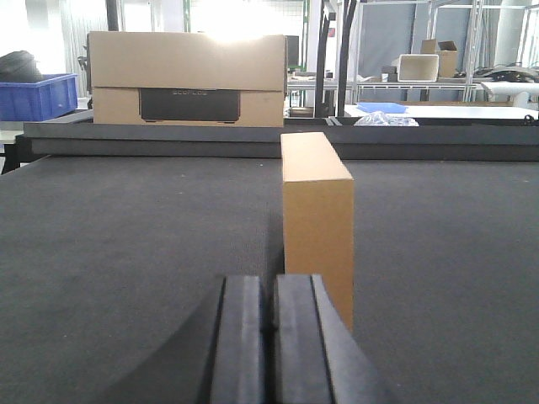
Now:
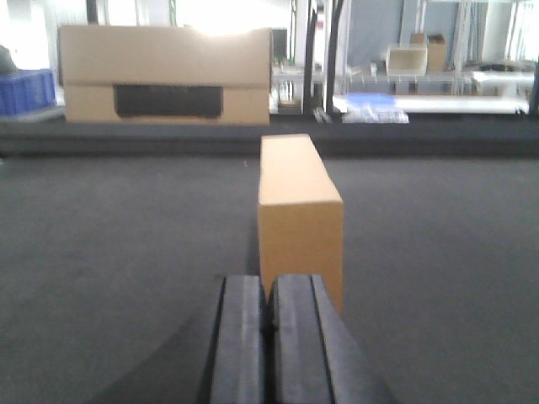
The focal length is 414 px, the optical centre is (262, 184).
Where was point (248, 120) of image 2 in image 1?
[263, 123]
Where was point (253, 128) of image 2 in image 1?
[269, 129]
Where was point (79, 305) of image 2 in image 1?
[120, 282]
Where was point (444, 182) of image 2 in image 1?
[451, 182]
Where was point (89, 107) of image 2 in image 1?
[115, 110]
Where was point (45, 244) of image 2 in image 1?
[84, 232]
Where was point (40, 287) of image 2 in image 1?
[84, 267]
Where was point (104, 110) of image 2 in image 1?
[129, 113]
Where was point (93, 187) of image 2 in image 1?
[121, 183]
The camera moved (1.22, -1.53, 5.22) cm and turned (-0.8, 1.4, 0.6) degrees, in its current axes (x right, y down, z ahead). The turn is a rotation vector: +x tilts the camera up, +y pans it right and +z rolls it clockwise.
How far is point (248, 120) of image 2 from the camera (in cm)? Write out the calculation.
Same point in image 1: (263, 123)
Lens distortion: small
Without the rotation = (263, 123) rotated by (0.8, -1.4, -0.6) degrees = (252, 117)
Parallax in x = 252 − 248 = 4 px, too small to triangulate
Depth ≈ 99.8 cm
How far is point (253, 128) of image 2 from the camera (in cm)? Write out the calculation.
Same point in image 1: (269, 129)
Lens distortion: small
Without the rotation = (269, 129) rotated by (0.8, -1.4, -0.6) degrees = (258, 123)
Parallax in x = 258 − 253 = 5 px, too small to triangulate
Depth ≈ 97.2 cm
